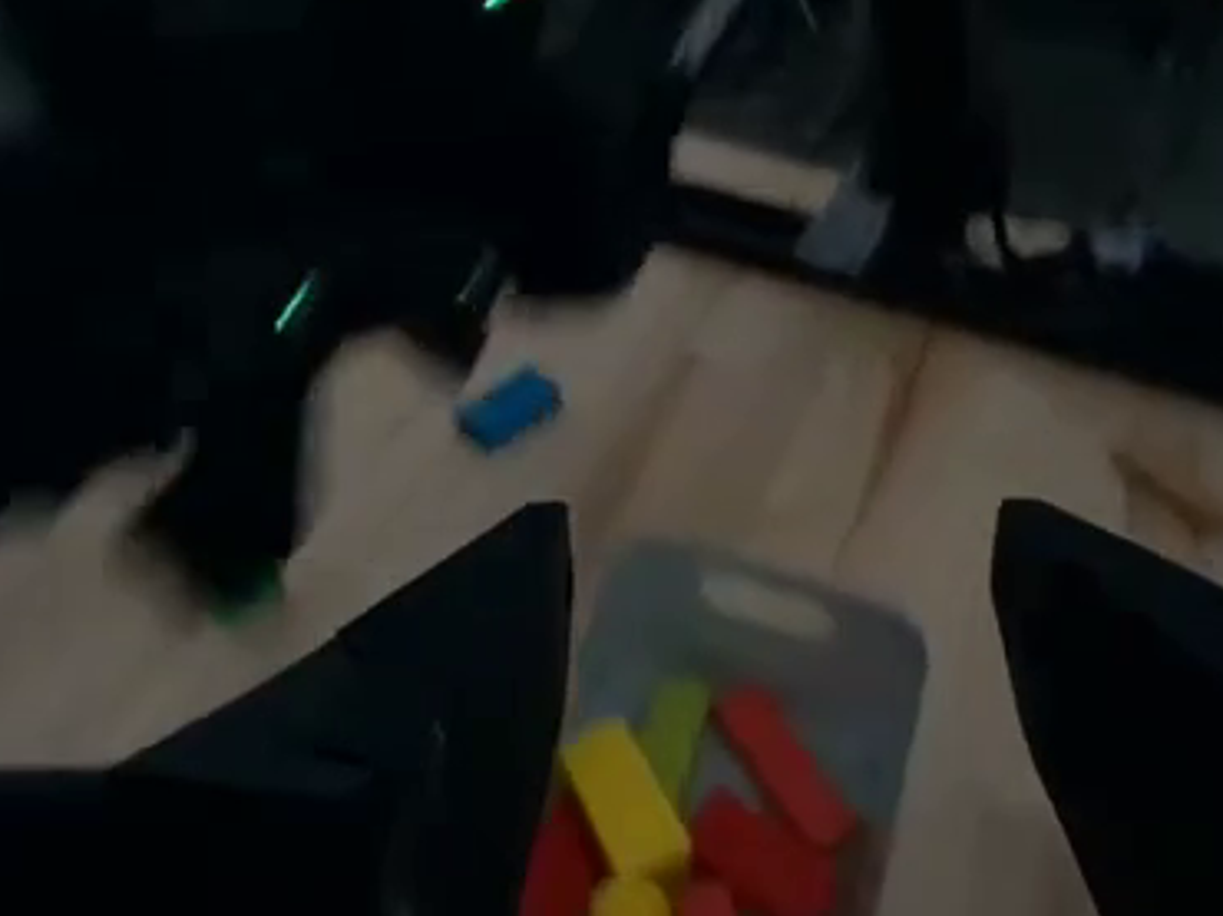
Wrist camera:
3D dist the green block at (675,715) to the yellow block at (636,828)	67 millimeters
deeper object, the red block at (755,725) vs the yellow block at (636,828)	the red block
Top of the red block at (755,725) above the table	19 millimeters
